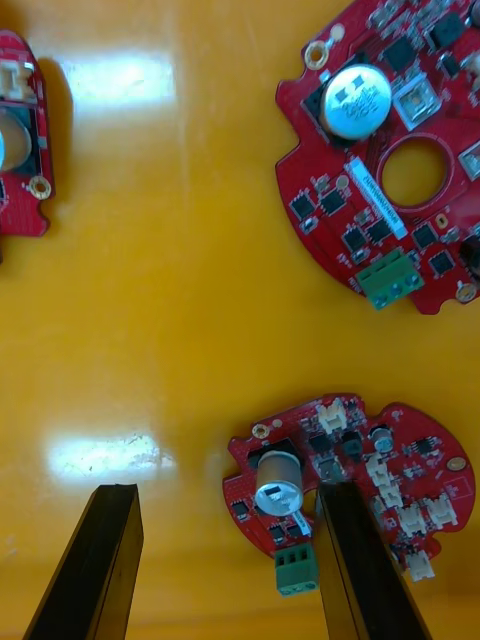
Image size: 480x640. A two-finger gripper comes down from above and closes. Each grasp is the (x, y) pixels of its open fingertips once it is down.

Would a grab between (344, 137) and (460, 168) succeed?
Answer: No

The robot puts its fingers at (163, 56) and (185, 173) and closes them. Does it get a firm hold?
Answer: No

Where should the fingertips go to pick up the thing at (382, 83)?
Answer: [[304, 44], [370, 179]]

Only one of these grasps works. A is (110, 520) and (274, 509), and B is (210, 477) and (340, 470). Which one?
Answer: B

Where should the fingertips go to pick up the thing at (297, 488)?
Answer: [[222, 482], [330, 465]]

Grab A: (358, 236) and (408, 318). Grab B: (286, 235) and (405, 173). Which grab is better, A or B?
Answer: A

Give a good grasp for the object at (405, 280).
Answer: [[355, 240], [411, 313]]

